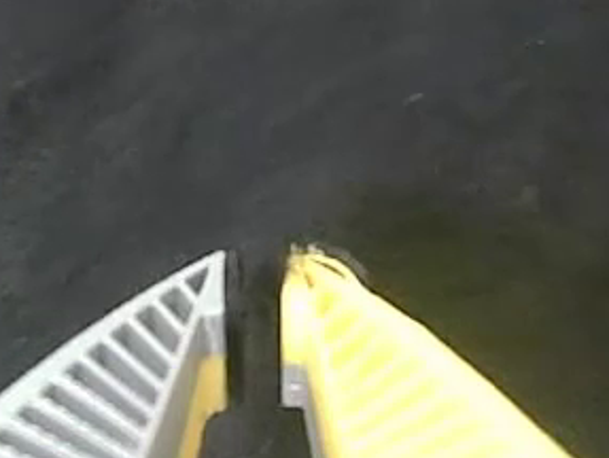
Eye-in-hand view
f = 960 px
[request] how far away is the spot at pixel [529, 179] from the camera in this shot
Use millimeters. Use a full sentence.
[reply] The spot at pixel [529, 179] lies at roughly 147 mm from the camera.
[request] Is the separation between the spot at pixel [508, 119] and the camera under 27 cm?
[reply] Yes.
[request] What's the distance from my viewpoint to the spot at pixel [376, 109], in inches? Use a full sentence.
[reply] From where the picture was taken, the spot at pixel [376, 109] is about 5.7 in away.
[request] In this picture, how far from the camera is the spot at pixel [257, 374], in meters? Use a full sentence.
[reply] The spot at pixel [257, 374] lies at roughly 0.148 m from the camera.
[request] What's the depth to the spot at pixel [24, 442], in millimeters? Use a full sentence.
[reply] Seen from the camera, the spot at pixel [24, 442] lies at a depth of 95 mm.
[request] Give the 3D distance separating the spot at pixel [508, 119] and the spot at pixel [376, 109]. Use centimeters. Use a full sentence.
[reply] The estimated distance from the spot at pixel [376, 109] to the spot at pixel [508, 119] is 2.0 cm.
